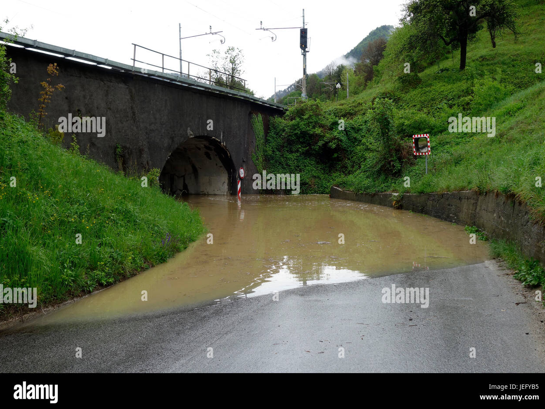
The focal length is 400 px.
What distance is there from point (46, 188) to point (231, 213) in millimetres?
9972

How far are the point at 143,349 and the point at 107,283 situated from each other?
2.69 metres

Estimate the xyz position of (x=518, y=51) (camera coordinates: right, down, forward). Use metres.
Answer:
(20.09, -12.46, 32.26)

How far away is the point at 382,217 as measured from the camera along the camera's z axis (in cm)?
1471

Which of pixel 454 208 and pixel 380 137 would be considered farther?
pixel 380 137

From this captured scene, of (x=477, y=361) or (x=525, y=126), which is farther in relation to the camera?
(x=525, y=126)

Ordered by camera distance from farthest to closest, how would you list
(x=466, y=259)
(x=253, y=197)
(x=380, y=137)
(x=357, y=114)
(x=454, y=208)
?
(x=357, y=114), (x=253, y=197), (x=380, y=137), (x=454, y=208), (x=466, y=259)

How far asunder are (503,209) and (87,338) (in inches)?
328

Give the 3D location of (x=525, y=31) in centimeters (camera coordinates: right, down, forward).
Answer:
(2429, -1655, 3782)

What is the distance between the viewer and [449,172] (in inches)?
612

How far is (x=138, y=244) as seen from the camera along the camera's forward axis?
25.0 feet

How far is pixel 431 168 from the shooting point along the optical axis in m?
17.8

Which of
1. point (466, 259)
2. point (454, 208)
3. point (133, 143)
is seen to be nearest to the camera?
point (466, 259)

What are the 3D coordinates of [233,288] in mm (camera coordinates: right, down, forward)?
(-612, 1304, 6203)

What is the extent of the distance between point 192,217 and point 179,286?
20.7 ft

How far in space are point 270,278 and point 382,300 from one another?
2058mm

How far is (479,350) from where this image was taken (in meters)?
3.75

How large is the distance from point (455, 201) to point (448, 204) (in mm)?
521

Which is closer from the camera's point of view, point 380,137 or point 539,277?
point 539,277

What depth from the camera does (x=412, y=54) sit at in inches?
1213

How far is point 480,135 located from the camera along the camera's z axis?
17.7 metres

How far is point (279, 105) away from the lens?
30.9 m

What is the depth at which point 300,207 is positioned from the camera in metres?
19.1
